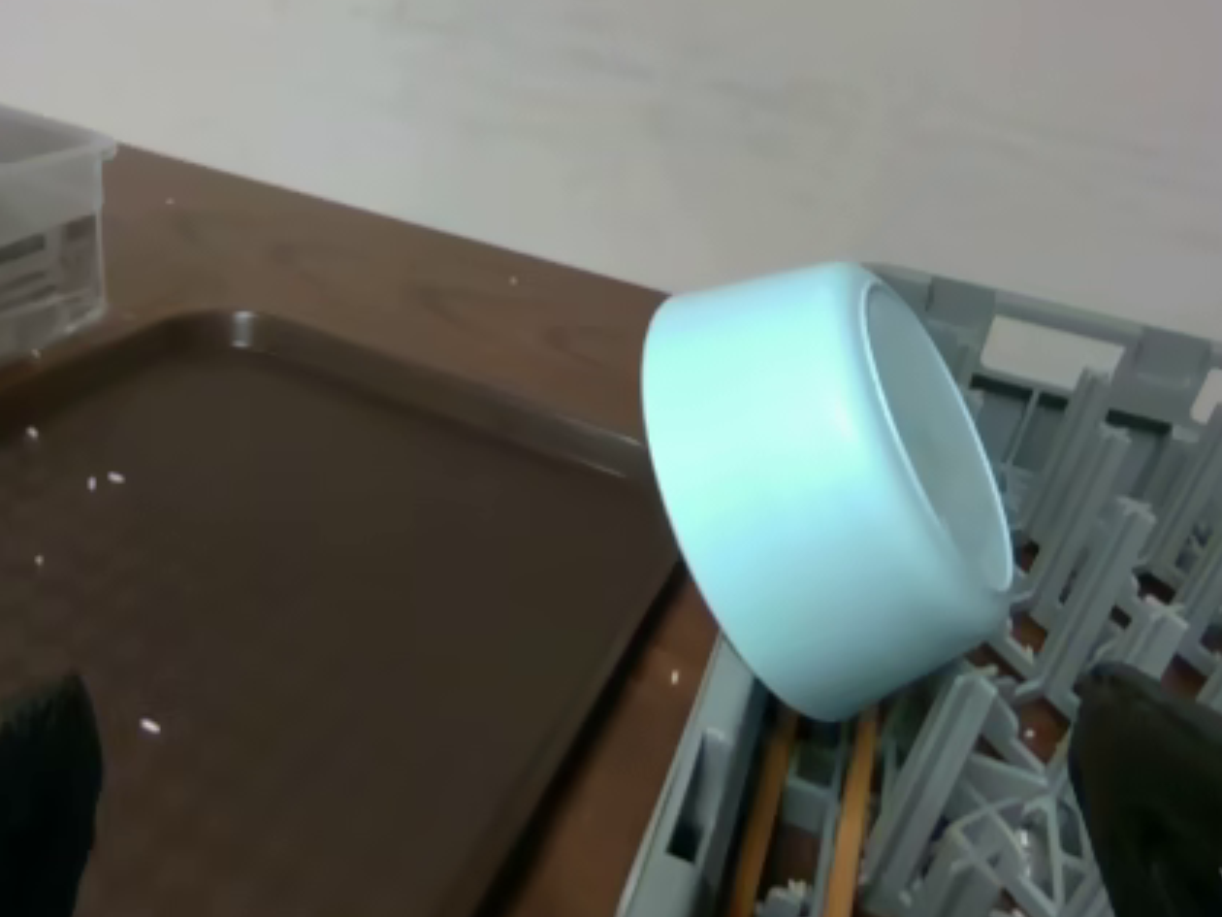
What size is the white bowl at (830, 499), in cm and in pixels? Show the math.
True span ≈ 10.0 cm
Edges: (746, 284), (905, 681)
Span in the image = √((905 − 746)² + (681 − 284)²) = 428 px
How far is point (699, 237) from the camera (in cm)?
62.3
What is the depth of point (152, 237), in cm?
61.8
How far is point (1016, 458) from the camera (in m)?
0.47
